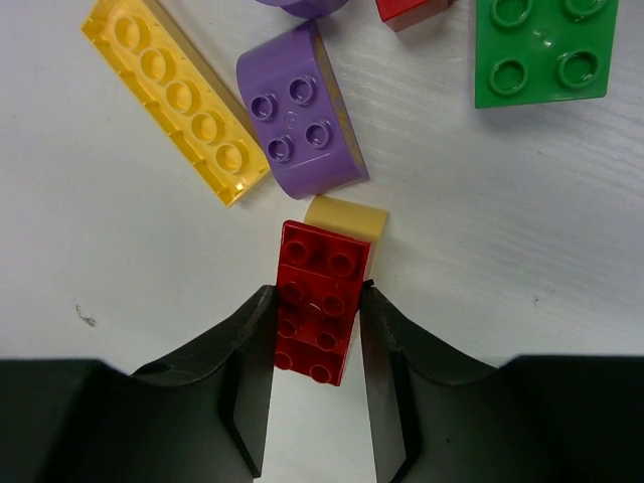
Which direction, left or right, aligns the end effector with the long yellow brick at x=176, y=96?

Left, that's it.

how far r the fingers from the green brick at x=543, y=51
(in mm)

It's 102 mm.

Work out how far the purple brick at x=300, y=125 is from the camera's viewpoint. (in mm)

It's roughly 142 mm from the lens.

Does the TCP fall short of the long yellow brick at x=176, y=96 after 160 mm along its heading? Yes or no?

no

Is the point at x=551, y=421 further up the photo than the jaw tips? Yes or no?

No.

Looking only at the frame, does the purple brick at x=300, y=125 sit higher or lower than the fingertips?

The purple brick at x=300, y=125 is higher in the frame.

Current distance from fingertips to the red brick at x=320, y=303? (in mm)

roughly 6 mm

